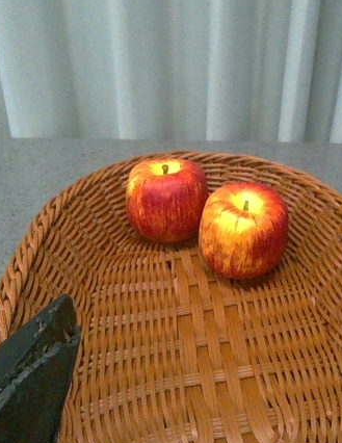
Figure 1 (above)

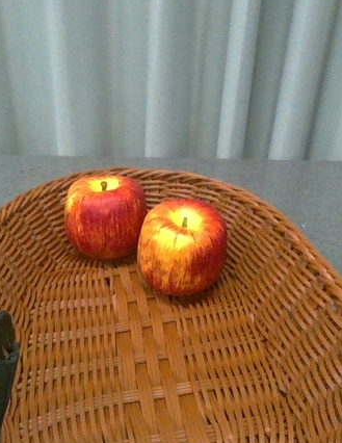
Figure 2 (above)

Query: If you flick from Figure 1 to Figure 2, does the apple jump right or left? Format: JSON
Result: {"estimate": "left"}
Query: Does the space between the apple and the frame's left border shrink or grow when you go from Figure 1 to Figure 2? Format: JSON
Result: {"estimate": "shrink"}
